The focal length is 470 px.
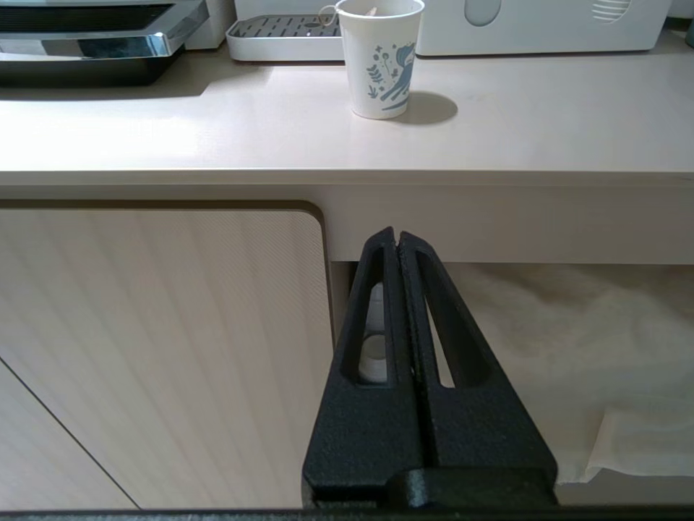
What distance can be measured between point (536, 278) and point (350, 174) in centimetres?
42.3

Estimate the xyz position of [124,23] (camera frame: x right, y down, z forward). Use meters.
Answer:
(-0.228, -0.244, 0.492)

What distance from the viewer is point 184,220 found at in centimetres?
41.3

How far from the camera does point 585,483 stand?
2.377ft

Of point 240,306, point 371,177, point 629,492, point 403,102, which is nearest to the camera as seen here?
point 371,177

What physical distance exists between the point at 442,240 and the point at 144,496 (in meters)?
0.769

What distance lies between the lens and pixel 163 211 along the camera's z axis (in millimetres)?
409

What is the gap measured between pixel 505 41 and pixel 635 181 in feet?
0.830

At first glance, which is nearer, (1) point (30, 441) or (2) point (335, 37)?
(2) point (335, 37)

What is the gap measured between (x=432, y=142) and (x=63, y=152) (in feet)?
1.049

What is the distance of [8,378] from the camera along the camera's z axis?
2.022 feet

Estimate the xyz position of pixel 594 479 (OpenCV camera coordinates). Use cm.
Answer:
(40.5, 35.7, 75.5)

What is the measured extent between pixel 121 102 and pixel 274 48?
6.84 inches

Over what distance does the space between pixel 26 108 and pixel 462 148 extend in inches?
17.21

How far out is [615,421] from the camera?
0.705 m

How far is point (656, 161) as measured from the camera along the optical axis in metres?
0.370

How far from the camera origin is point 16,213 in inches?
16.72

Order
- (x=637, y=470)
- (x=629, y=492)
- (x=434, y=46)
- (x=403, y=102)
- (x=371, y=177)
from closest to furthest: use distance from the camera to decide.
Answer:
(x=371, y=177)
(x=403, y=102)
(x=434, y=46)
(x=637, y=470)
(x=629, y=492)

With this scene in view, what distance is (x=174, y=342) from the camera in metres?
0.534

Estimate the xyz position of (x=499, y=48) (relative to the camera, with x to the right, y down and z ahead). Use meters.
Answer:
(0.174, -0.241, 0.536)

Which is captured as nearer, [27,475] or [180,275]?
[180,275]

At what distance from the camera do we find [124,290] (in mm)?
480
